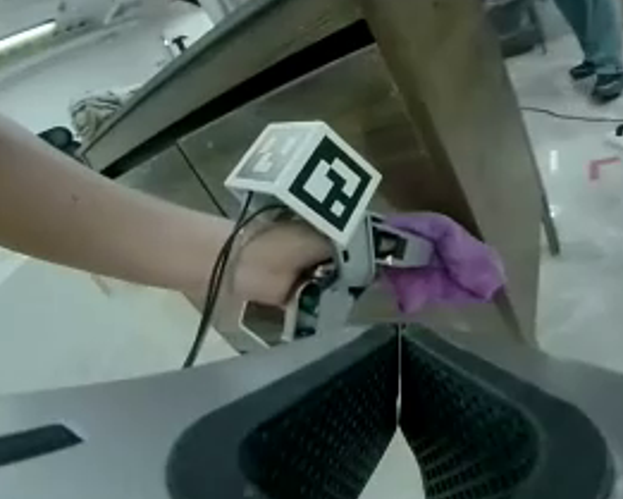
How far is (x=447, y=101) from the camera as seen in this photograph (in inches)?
12.22

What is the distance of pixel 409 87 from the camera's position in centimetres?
27.2

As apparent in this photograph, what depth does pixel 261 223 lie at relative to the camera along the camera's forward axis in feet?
0.867

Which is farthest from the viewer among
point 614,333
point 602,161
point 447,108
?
point 602,161

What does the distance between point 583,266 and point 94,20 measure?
619.2 centimetres

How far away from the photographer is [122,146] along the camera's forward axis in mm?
613

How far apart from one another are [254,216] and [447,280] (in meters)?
0.205

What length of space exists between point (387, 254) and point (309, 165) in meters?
0.109

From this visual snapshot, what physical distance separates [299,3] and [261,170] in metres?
0.158

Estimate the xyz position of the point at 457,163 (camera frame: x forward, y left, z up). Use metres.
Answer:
(0.311, -0.135, 0.077)

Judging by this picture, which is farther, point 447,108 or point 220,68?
point 220,68

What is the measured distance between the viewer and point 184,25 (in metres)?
5.124

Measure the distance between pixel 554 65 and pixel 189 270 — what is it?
221.7 centimetres

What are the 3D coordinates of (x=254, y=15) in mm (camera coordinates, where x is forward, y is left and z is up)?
(297, 64, 214)

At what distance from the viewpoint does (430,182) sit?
33.0 cm

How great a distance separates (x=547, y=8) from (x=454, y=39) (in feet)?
8.372

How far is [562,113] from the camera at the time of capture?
1187 mm

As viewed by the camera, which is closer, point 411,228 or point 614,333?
point 411,228

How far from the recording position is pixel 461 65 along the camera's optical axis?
0.360m

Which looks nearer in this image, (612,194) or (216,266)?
(216,266)

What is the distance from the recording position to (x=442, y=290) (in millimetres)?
354

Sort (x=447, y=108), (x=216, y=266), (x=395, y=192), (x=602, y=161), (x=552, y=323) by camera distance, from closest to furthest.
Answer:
(x=216, y=266) → (x=447, y=108) → (x=395, y=192) → (x=552, y=323) → (x=602, y=161)

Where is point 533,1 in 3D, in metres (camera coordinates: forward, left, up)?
(1.793, -1.522, 1.699)
